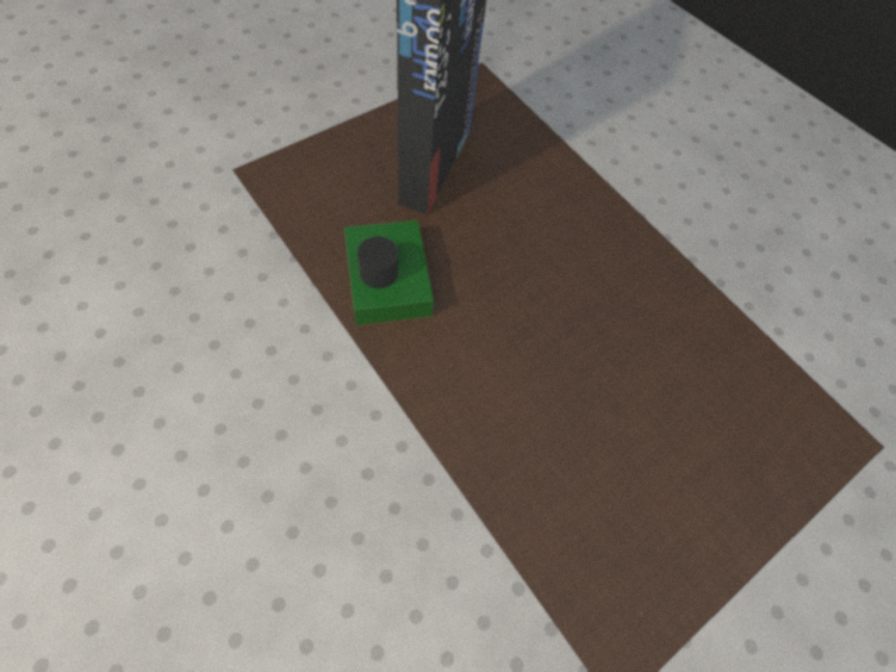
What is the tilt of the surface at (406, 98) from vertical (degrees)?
0°
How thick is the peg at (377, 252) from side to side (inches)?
1 inch
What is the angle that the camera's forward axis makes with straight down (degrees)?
28°
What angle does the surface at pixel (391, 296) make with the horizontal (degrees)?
1°
